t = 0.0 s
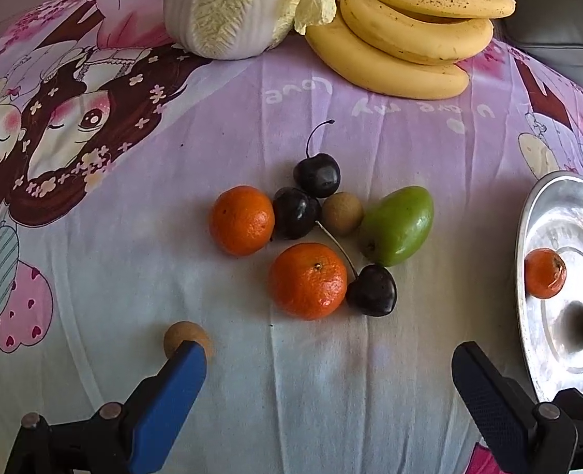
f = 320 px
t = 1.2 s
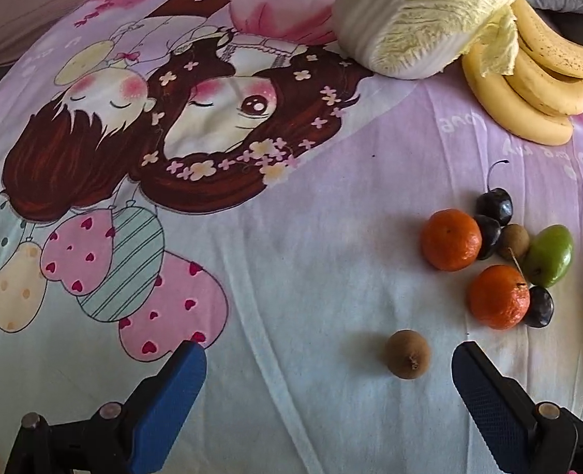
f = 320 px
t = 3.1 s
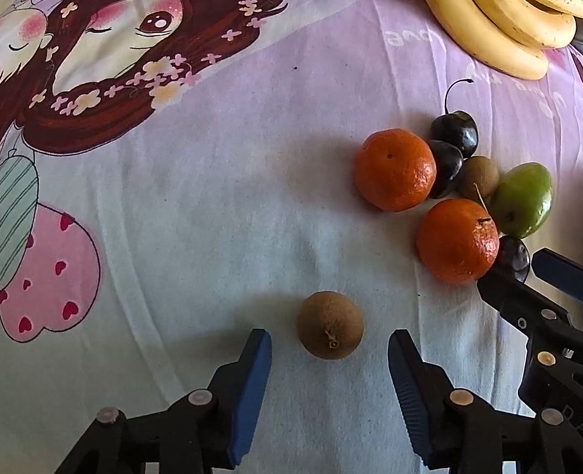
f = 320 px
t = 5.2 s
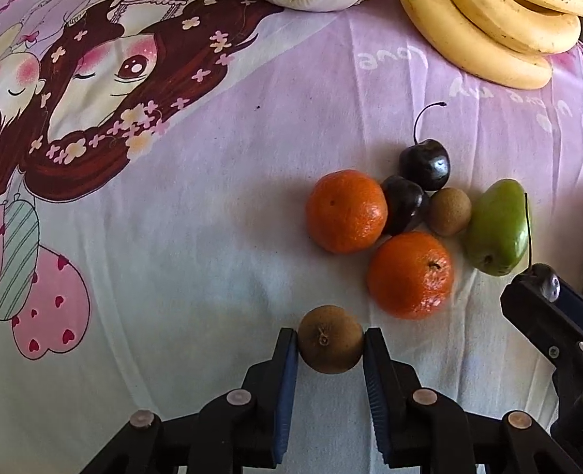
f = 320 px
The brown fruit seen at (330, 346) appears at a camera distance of 10.8 centimetres.
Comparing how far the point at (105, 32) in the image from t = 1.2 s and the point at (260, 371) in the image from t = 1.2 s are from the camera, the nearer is the point at (260, 371) in the image from t = 1.2 s.
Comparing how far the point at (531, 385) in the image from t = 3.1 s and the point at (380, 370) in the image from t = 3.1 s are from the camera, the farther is the point at (380, 370) in the image from t = 3.1 s.
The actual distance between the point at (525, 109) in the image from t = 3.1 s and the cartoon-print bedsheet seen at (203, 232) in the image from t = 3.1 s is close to 24.9 centimetres.
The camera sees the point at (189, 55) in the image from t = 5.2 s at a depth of 17.2 centimetres.
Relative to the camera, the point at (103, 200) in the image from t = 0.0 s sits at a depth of 18.7 centimetres.
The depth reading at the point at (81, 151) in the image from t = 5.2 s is 15.6 centimetres.
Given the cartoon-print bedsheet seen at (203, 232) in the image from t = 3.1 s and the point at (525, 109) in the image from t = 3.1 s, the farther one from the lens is the point at (525, 109) in the image from t = 3.1 s.
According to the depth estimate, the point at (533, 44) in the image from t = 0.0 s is 31.4 centimetres from the camera.
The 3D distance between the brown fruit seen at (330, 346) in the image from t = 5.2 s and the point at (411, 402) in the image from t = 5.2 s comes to 4.2 centimetres.
